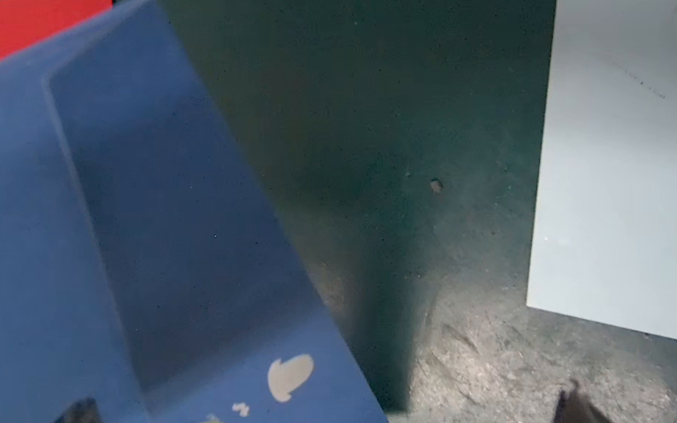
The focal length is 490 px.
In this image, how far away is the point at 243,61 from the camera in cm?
24.7

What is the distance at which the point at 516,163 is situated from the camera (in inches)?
8.35

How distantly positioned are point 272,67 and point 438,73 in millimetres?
83

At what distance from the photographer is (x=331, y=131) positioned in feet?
0.777

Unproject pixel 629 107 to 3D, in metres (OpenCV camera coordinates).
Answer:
(0.113, -0.039, 0.194)

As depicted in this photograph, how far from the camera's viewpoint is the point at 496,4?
20.5 centimetres

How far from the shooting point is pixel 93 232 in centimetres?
9.0

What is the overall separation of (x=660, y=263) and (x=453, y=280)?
7.9cm

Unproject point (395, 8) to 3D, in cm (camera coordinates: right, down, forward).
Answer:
(2.6, -8.8, 21.9)

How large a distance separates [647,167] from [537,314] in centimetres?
7.0

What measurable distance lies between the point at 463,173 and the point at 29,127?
0.585 ft

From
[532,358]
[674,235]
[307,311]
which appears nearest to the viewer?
[307,311]

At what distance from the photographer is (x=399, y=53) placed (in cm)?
22.1

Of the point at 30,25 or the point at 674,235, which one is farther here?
the point at 30,25

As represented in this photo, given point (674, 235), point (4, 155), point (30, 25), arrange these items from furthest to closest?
point (30, 25)
point (674, 235)
point (4, 155)

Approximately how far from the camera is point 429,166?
0.735 feet

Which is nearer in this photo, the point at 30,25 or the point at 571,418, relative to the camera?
the point at 571,418

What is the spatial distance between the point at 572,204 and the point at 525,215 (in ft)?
0.060

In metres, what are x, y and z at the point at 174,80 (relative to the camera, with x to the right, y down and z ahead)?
(-0.028, -0.021, 0.081)

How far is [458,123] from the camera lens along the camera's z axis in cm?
21.7

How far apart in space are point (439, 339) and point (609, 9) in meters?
0.147

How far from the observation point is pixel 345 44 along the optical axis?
0.750 ft

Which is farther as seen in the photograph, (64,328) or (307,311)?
(307,311)
